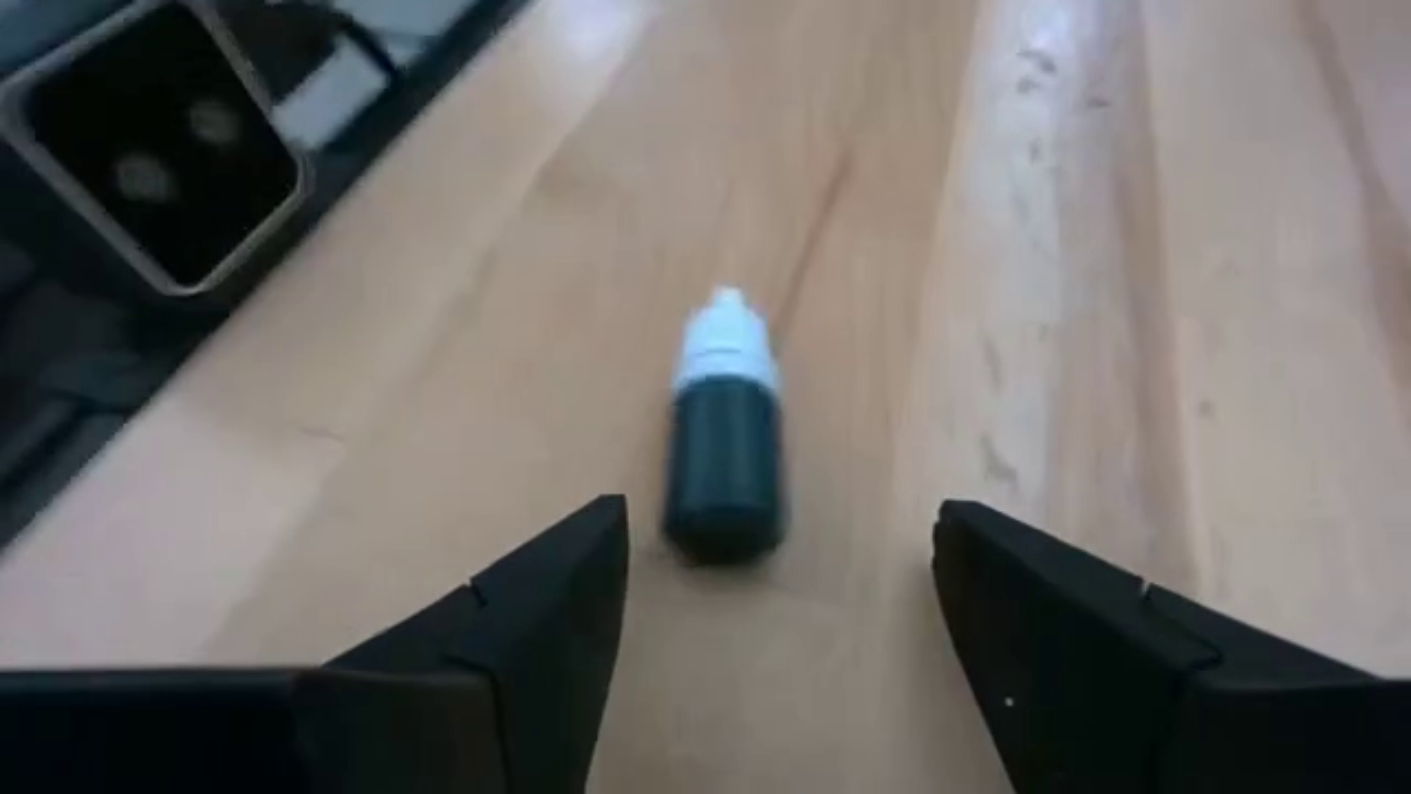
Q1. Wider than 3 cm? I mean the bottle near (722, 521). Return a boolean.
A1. false

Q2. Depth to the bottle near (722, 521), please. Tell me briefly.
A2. Relative to the camera, the bottle near (722, 521) sits at a depth of 3.9 in.

